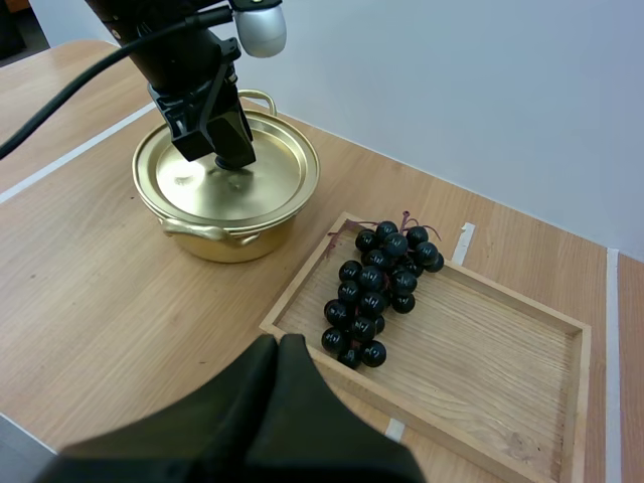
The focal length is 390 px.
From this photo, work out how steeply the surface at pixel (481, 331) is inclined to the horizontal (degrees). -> 1
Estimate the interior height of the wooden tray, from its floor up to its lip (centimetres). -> 1.6
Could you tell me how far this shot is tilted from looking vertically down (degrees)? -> 40
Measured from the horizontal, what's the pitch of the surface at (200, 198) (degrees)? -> 6
